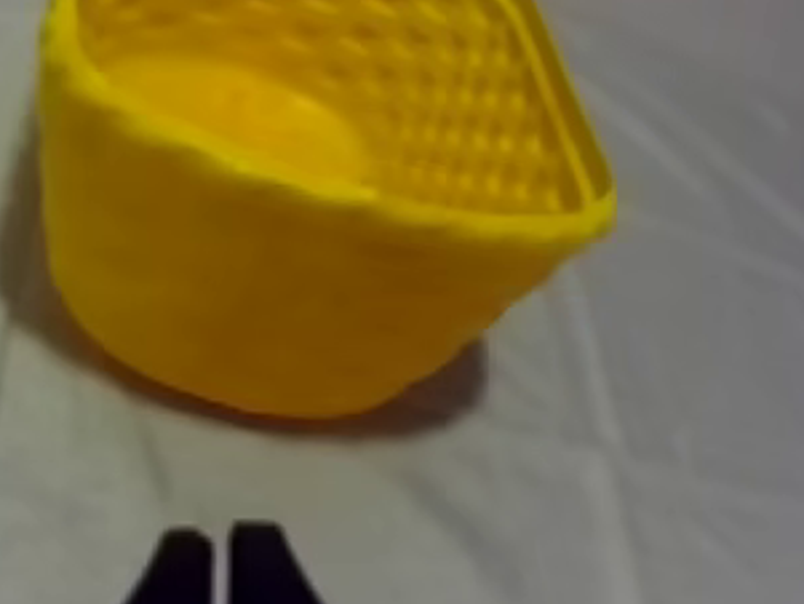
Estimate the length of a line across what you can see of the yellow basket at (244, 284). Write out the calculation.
True span ~ 15.2 cm
Opposite edges: (40, 60), (588, 243)
Span in the image = sqrt((588 - 40)**2 + (243 - 60)**2) = 578 px
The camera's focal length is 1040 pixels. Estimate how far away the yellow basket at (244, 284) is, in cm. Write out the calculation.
Depth = focal length * true span / span in the image = 1040 * 15.2 / 578 = 27.3 cm
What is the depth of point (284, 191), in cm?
23.9
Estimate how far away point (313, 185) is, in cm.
24.0
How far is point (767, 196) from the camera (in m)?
0.567
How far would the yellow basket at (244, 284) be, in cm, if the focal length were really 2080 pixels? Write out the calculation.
Depth = focal length * true span / span in the image = 2080 * 15.2 / 578 = 54.7 cm
